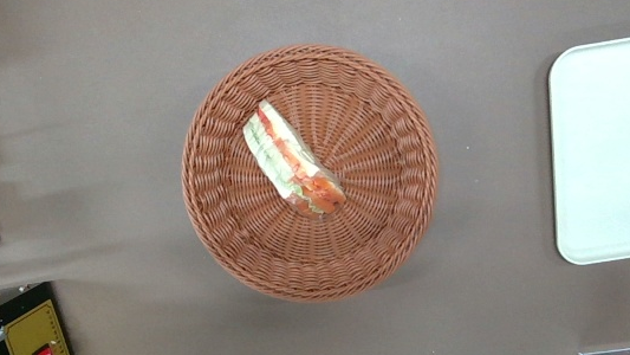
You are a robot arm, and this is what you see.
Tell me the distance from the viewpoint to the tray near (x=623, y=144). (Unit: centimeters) It's about 55 centimeters away.
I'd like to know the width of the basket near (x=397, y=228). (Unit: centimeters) 29 centimeters, roughly.
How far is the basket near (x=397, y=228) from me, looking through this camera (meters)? That's 0.55 meters.
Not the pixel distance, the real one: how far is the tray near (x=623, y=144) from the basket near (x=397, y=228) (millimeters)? ~294 millimeters
